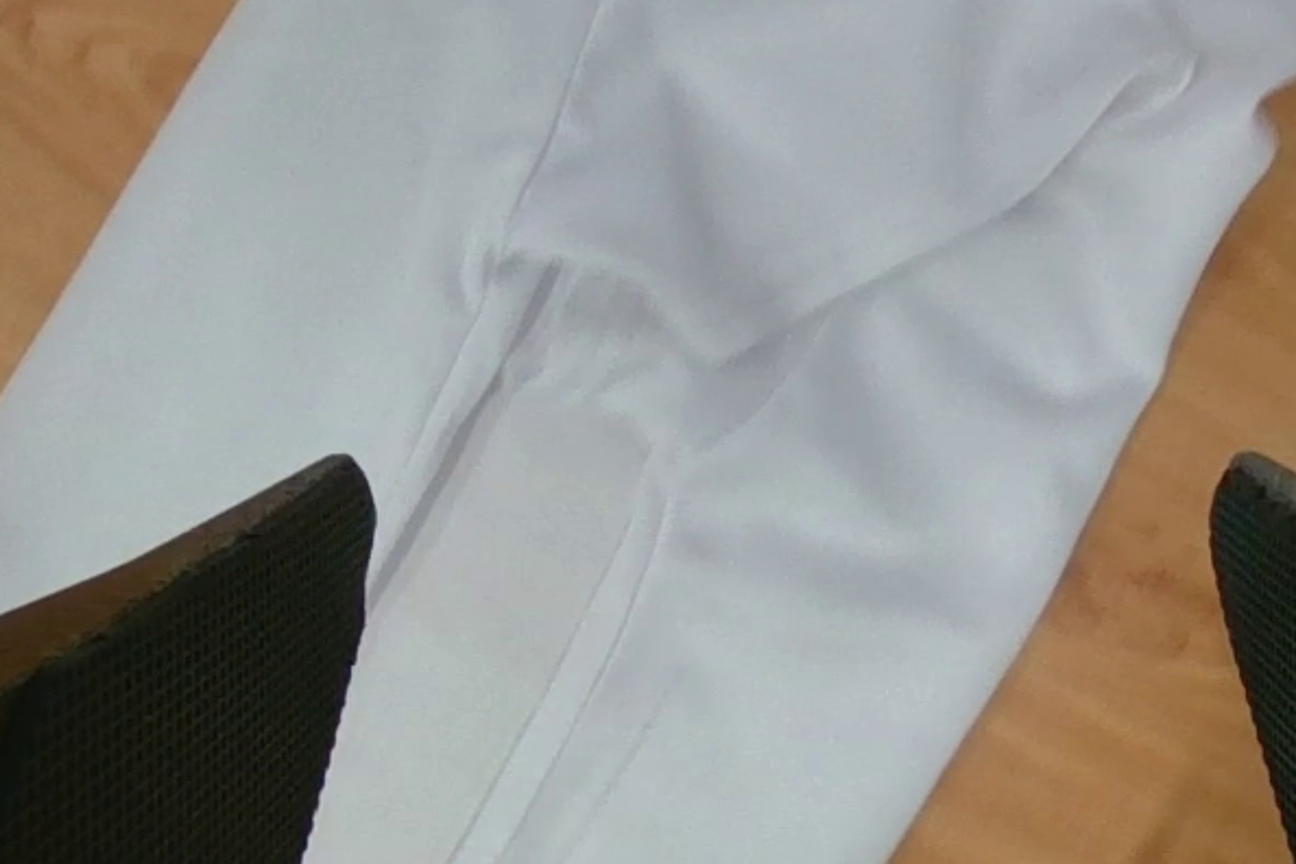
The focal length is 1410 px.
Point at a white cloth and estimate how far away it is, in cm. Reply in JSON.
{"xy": [710, 156], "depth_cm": 34.5}
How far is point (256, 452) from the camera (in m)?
0.347
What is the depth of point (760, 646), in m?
0.351
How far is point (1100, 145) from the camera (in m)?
0.346
